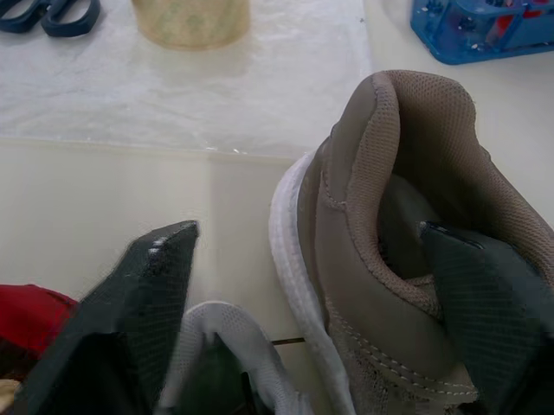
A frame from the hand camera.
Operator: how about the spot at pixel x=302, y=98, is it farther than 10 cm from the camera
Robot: yes
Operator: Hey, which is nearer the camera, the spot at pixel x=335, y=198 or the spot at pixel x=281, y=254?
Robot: the spot at pixel x=335, y=198
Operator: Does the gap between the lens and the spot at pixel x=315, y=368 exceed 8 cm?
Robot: yes
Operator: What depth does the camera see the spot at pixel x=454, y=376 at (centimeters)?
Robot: about 8.5 cm
